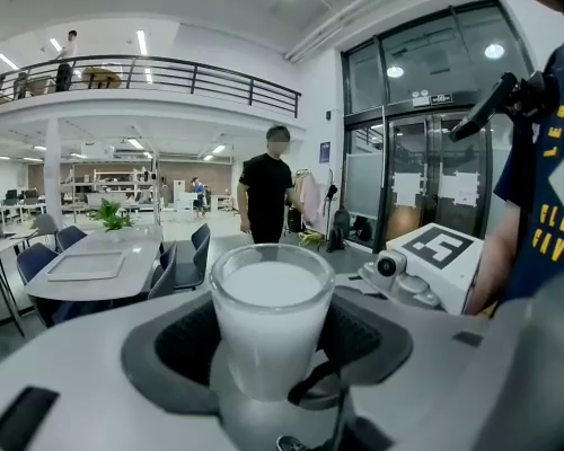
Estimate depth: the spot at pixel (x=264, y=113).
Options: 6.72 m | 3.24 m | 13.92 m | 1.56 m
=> 3.24 m
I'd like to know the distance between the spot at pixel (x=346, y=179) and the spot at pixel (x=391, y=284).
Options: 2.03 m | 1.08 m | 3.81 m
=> 3.81 m
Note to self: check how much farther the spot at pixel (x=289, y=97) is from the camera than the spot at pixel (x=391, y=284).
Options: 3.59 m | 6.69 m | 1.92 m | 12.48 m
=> 3.59 m
